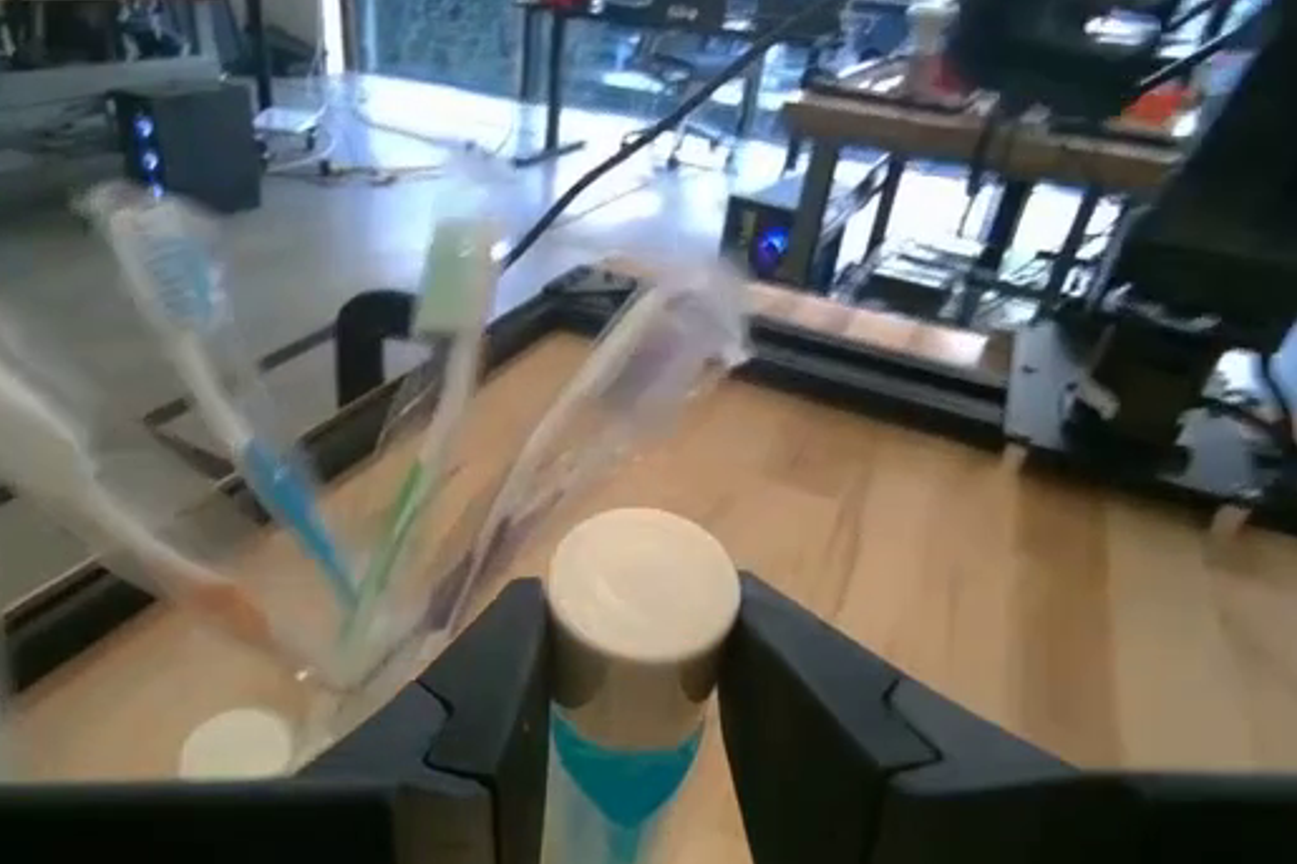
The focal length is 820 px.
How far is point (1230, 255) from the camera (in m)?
0.377
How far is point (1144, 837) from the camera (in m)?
0.036
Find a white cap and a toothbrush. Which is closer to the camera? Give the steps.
White cap: pixel (643, 588), depth: about 9.0 cm
Toothbrush: pixel (167, 268), depth: about 19.2 cm
Depths: 9.0 < 19.2
Closer: white cap
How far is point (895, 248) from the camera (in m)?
2.579
